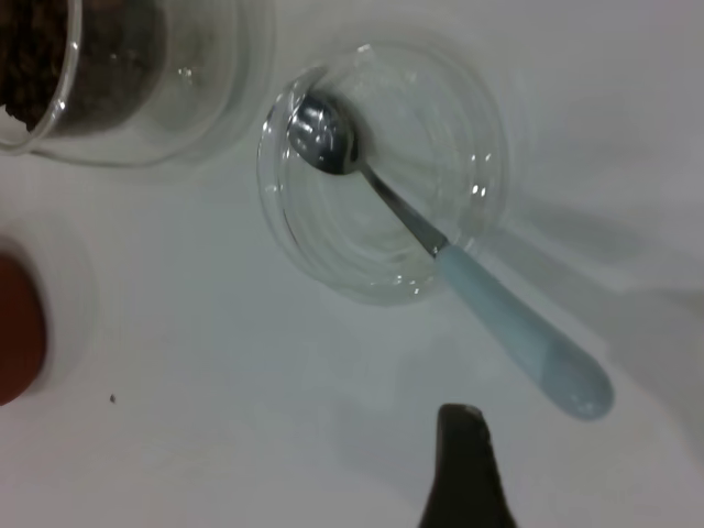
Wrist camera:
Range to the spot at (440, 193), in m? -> Approximately 0.220 m
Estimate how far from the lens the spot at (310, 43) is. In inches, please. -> Approximately 9.6 in
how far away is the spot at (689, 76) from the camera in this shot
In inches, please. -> Approximately 6.9 in
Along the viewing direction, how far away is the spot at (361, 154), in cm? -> Approximately 23.6 cm
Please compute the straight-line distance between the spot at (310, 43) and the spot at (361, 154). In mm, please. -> Approximately 46 mm
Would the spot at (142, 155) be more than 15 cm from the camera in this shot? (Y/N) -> Y
